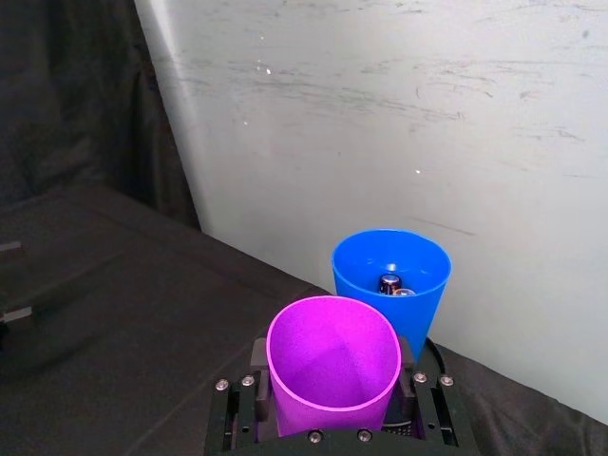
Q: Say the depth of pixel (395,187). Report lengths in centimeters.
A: Roughly 66.5 cm
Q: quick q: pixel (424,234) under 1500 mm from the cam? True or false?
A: True
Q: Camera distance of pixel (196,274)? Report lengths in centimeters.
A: Roughly 48.6 cm
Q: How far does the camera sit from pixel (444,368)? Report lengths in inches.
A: Roughly 9.0 in
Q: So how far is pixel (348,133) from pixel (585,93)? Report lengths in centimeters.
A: Roughly 34.7 cm
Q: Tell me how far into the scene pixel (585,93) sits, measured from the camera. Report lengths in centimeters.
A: Roughly 44.2 cm
